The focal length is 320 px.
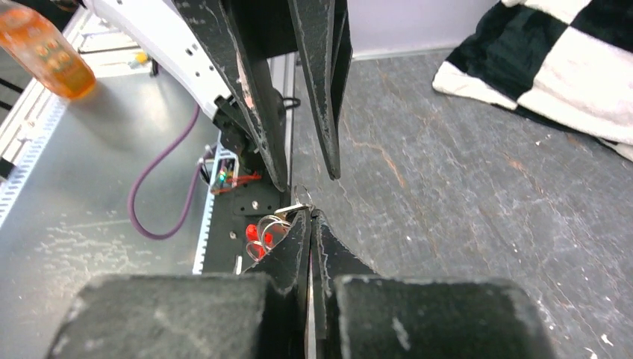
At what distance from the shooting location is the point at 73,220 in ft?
1.64

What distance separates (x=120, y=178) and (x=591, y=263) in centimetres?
68.1

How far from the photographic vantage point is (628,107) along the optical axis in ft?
1.35

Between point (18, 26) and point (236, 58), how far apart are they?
2.134 feet

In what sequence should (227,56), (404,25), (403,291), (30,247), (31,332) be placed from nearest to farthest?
(403,291)
(227,56)
(31,332)
(30,247)
(404,25)

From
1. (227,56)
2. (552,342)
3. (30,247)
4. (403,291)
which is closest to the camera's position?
(403,291)

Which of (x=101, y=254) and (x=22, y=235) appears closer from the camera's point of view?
(x=101, y=254)

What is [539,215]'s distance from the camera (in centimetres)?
42.5

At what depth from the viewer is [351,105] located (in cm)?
56.5

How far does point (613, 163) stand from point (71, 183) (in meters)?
0.84

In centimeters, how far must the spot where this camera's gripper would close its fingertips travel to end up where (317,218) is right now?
1.7

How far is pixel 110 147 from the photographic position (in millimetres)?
572

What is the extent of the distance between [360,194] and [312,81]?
0.35 m

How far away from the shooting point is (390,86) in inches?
22.83

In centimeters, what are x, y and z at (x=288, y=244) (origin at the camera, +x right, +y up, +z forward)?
(-0.8, -2.0, 10.1)

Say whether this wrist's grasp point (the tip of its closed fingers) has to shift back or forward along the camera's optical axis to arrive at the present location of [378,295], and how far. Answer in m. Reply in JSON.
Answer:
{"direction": "back", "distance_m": 0.117}

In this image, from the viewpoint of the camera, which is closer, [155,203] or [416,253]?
[416,253]

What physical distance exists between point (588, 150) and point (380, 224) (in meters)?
0.33

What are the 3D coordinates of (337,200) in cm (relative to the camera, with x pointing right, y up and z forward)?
(3.2, -2.9, 47.0)

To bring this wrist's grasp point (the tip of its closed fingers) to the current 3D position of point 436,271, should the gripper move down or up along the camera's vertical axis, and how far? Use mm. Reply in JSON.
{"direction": "down", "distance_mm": 96}

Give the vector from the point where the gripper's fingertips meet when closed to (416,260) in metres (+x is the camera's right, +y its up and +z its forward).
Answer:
(0.132, -0.085, 0.262)

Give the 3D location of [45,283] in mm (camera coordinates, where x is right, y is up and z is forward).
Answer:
(-378, -144, 448)

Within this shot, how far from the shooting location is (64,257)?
46.7 cm

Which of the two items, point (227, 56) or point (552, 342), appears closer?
point (227, 56)

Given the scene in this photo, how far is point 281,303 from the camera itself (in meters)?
0.04

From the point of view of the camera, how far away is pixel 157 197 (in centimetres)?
50.5

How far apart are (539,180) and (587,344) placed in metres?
0.21
